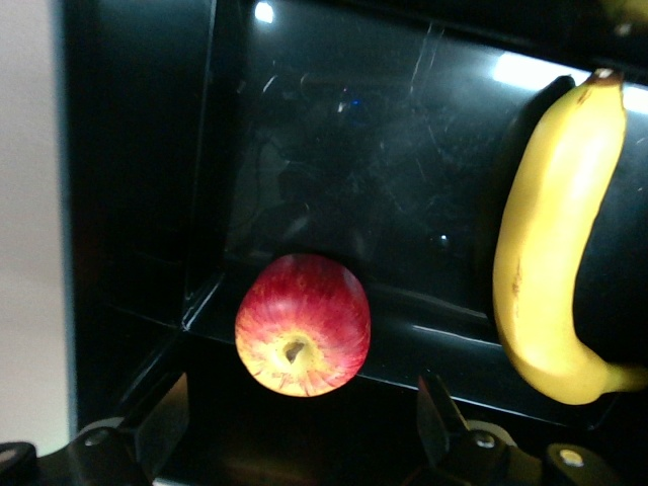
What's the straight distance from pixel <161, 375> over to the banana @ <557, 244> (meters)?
From pixel <161, 375> to the banana @ <557, 244> it is 0.232 m.
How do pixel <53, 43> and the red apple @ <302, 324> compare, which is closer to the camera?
The nearer to the camera, of pixel <53, 43> and the red apple @ <302, 324>, is pixel <53, 43>.
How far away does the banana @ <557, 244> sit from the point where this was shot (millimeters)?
From the viewpoint of this photo, the banana @ <557, 244> is 185 mm away.
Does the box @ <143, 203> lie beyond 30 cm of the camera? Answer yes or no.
no
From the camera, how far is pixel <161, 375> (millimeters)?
Measured from the camera, pixel <161, 375> is 239 mm away.
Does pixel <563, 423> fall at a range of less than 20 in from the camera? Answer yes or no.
yes
